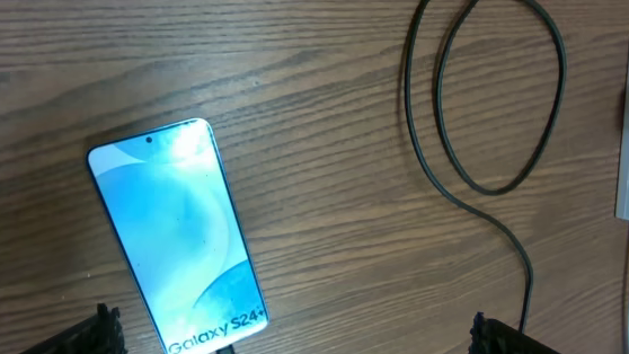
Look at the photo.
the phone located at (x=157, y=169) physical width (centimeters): 7.3
